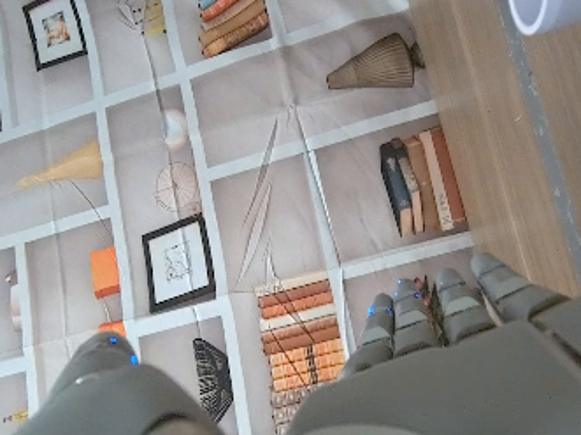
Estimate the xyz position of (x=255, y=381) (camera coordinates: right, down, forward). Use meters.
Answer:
(-0.044, 0.199, 0.513)

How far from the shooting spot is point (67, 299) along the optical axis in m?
0.615

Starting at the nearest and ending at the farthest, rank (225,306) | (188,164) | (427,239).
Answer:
(427,239)
(225,306)
(188,164)

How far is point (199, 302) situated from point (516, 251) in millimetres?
408

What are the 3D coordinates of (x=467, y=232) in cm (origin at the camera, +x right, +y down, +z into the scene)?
(23.1, 1.7, 47.7)

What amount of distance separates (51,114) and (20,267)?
219mm

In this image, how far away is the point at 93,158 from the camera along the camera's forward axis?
65.1cm

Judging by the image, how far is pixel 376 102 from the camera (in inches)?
21.20

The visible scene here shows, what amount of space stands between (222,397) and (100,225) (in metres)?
0.292

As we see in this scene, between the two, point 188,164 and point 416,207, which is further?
point 188,164

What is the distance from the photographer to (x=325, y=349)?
495 millimetres

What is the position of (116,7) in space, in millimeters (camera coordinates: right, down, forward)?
(-261, -296, 697)

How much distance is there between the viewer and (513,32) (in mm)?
242

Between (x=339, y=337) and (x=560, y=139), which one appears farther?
(x=339, y=337)

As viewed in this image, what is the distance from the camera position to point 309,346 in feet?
1.645

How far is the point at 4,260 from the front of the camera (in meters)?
0.661

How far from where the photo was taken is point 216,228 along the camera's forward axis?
0.569 meters

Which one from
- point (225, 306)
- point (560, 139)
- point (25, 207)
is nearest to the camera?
point (560, 139)

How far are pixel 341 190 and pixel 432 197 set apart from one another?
122 millimetres

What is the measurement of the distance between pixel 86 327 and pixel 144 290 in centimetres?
9.7

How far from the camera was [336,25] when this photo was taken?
0.576 metres

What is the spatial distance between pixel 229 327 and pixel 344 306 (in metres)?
0.159
